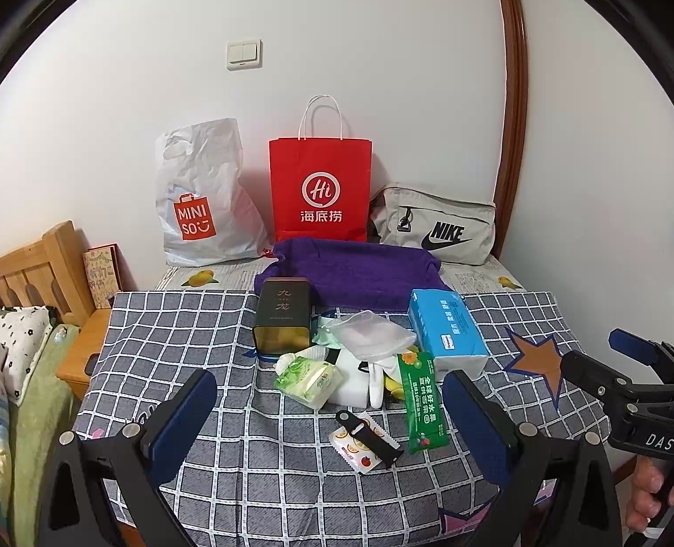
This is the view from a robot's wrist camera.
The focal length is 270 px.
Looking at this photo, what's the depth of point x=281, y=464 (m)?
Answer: around 0.230 meters
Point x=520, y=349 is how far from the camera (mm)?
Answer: around 401 millimeters
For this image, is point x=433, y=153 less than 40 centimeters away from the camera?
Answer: no
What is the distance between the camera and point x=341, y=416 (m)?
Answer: around 0.294 meters
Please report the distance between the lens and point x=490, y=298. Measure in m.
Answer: around 0.510 meters
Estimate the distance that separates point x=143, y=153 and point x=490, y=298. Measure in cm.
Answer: around 96.0 centimeters
